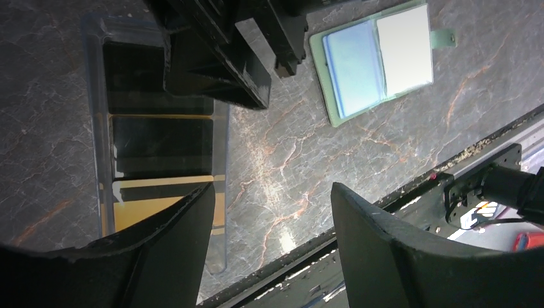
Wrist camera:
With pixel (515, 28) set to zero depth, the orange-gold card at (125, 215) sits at -7.7 in.
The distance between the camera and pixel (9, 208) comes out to 8.6 in.
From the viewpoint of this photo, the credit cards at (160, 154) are 9.7 in away.
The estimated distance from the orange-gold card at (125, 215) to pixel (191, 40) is 6.9 in.
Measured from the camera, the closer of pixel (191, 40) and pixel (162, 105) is pixel (191, 40).
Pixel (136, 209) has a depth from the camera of 9.6 in.
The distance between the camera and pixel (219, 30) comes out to 4.3 in.
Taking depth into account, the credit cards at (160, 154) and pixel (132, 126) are 1.3 in apart.
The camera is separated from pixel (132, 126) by 9.2 in.
